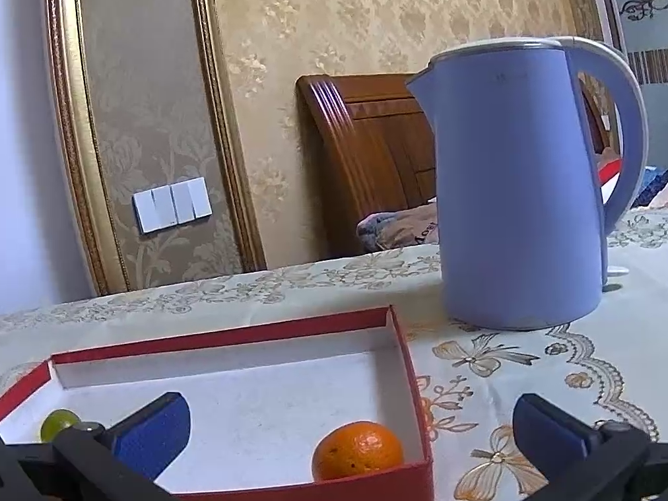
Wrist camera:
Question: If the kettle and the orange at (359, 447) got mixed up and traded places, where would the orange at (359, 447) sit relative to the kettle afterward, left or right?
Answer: right

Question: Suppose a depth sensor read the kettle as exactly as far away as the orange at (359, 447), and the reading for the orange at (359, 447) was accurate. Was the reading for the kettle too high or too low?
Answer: too low

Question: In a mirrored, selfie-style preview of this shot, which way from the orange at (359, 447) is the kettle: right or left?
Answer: left

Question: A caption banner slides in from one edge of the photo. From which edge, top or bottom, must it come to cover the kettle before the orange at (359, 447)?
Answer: top

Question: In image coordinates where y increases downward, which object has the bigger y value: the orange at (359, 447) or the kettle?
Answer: the orange

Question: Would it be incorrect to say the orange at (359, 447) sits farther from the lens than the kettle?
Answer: yes

